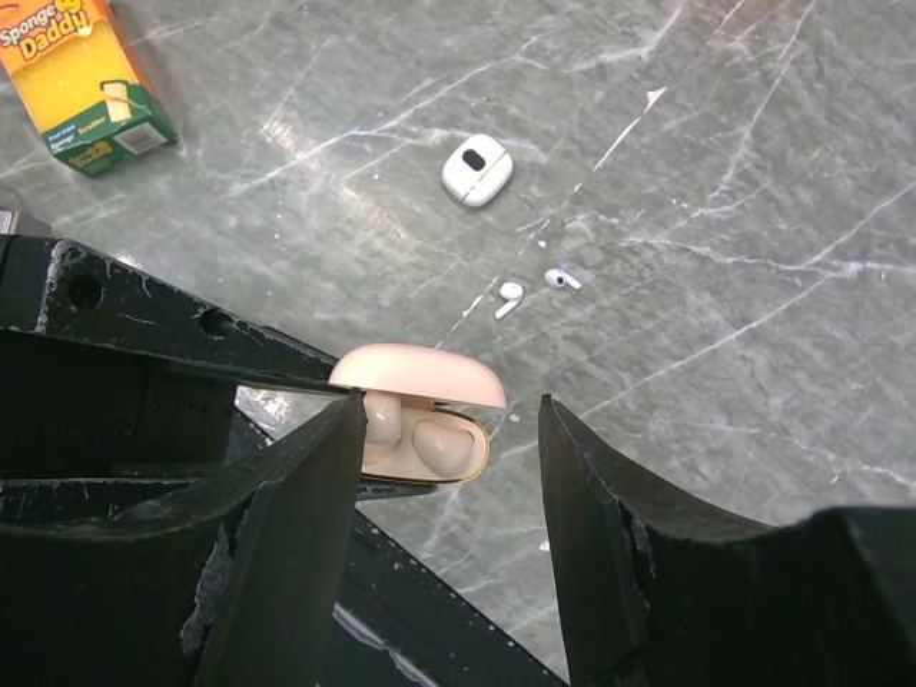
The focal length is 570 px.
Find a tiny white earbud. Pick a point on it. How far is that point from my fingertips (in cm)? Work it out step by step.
Where the fingertips would meet: pixel (448, 410), depth ≈ 14.9 cm
Tiny white earbud: pixel (382, 407), depth ≈ 15.7 cm
Ahead = object depth - fingertip depth = 15.7 - 14.9 = 0.8 cm
Right of the fingertips ≈ -1.9 cm
Down from the fingertips ≈ 0.0 cm
Total distance = sqrt(ahead^2 + right^2 + down^2) = sqrt(0.8^2 + (-1.9)^2 + 0.0^2) = 2.1 cm
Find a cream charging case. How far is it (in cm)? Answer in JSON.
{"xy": [424, 378], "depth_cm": 15.7}
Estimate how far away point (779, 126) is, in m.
0.489
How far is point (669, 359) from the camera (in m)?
0.471
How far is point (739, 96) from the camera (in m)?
0.485
